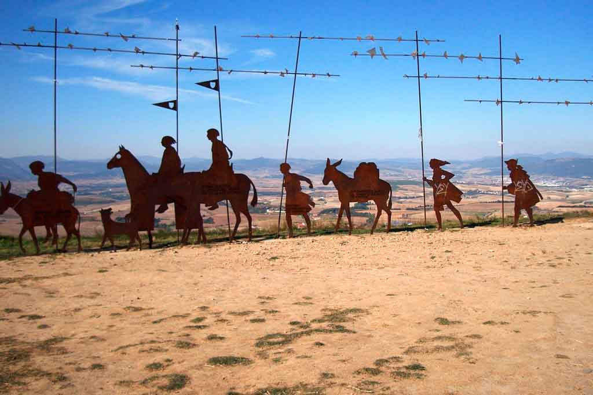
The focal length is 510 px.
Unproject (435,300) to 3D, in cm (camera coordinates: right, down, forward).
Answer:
(236, 174, 858)

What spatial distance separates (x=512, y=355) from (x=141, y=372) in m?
4.35

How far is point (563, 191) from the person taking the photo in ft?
138

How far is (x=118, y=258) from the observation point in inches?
537

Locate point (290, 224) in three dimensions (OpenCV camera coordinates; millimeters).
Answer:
(-182, 892, 16766)

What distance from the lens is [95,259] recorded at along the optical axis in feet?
45.0

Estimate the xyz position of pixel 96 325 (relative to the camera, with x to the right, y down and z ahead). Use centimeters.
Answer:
(-306, 196, 775)

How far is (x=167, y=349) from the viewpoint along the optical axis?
664 cm

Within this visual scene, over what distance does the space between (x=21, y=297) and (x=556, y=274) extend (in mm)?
10477

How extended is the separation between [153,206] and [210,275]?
4792 mm

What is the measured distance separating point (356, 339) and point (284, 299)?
8.14ft

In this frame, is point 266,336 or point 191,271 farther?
point 191,271

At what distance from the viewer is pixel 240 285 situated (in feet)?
33.8

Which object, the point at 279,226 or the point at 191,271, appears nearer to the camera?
the point at 191,271

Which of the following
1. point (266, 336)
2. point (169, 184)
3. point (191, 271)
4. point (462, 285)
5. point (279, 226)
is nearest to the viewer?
point (266, 336)

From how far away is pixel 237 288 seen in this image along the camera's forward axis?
10.1 m

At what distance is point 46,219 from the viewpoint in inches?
588

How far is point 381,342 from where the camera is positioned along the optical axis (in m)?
6.65

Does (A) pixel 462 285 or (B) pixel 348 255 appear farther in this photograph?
(B) pixel 348 255

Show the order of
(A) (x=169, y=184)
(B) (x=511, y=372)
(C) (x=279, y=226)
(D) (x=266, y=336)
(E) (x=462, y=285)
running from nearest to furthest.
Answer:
(B) (x=511, y=372)
(D) (x=266, y=336)
(E) (x=462, y=285)
(A) (x=169, y=184)
(C) (x=279, y=226)

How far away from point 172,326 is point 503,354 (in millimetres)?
4637

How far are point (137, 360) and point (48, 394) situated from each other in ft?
3.80

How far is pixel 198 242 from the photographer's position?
16281 millimetres
